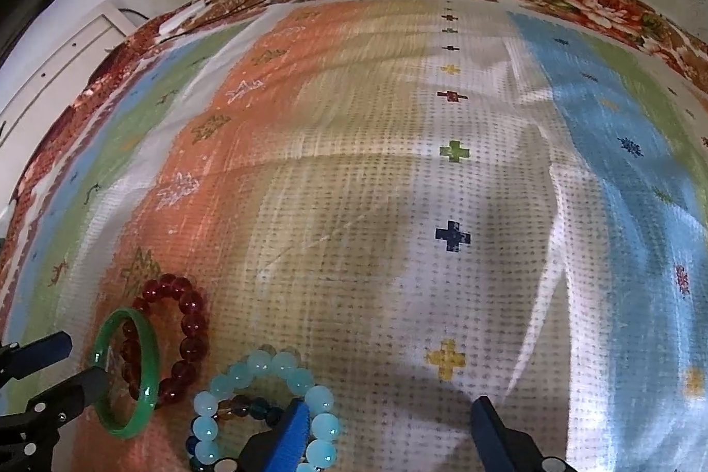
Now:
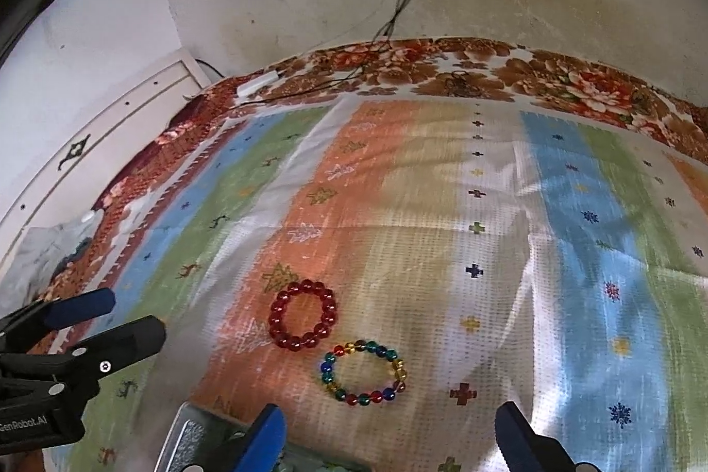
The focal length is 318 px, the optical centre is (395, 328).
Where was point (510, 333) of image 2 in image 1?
[525, 375]
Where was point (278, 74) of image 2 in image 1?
[205, 2]
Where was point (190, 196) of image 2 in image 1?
[80, 164]
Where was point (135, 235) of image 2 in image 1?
[32, 226]
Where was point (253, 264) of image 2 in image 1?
[113, 254]
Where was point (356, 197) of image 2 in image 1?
[255, 120]
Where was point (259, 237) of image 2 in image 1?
[128, 208]
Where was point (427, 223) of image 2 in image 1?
[364, 147]
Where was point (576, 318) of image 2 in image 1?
[636, 334]
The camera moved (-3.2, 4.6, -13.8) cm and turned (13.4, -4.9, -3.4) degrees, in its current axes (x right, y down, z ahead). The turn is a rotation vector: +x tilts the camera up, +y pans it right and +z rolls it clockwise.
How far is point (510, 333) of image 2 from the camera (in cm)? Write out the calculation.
Match in image 1: (525, 375)
Lens distortion: too large to triangulate
Depth by eye ≈ 24.5 cm
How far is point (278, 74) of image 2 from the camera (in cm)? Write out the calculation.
Match in image 1: (205, 2)
Lens distortion: too large to triangulate
Depth by eye ≈ 71.2 cm
